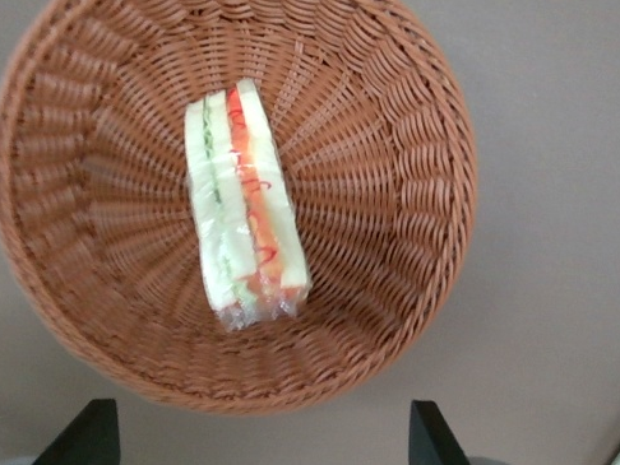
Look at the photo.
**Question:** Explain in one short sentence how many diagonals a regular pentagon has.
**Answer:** A regular pentagon has five diagonals.

**Question:** How far from the camera would you say the reddish-brown wicker basket at pixel 389,103 is? Answer in cm.
**Answer:** 31.7 cm

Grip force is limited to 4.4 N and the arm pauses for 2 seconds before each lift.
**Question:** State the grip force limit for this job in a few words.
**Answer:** 4.4 N

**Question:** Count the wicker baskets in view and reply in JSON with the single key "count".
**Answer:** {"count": 1}

**Question:** quick check: the sandwich at pixel 240,212 or point 184,88 closer to cam?
**Answer:** the sandwich at pixel 240,212

**Question:** distance camera point 542,456
Answer in cm.
**Answer:** 39.3 cm

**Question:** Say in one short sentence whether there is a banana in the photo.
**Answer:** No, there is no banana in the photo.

**Question:** What depth does the camera see point 600,358 at? Answer in cm.
**Answer:** 37.2 cm

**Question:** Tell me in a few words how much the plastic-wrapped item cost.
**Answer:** Can't tell from the photo.

